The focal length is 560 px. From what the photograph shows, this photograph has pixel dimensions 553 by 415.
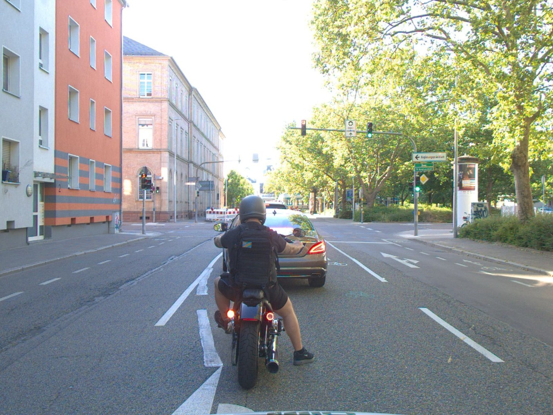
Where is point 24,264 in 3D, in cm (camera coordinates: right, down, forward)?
(-659, 140, 1467)

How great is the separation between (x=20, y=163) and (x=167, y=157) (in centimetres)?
2956

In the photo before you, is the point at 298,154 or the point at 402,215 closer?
the point at 402,215

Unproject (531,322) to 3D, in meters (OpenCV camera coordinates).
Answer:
(3.50, 1.50, 7.65)

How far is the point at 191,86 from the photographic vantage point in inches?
2325

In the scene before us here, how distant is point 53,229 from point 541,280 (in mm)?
17616

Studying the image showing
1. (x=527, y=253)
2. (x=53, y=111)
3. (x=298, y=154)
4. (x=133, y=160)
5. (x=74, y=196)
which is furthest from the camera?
(x=298, y=154)

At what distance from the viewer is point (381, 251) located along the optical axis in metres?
19.2

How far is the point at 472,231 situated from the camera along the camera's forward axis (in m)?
24.9

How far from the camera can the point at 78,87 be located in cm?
2431

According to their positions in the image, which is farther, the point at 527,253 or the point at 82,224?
the point at 82,224

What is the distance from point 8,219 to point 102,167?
10.2 m

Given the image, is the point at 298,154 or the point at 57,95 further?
the point at 298,154

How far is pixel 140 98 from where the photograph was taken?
159ft

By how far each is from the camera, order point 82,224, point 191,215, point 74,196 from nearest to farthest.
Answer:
point 74,196 < point 82,224 < point 191,215

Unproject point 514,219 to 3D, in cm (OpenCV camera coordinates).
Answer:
(900, 43, 2100)

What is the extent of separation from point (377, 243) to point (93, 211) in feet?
43.5

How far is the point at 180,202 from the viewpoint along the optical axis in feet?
181

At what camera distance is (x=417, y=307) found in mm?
8652

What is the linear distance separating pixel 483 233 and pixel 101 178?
59.3ft

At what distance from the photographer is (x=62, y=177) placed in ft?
68.9

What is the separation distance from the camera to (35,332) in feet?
23.1

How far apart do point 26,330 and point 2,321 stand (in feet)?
2.51
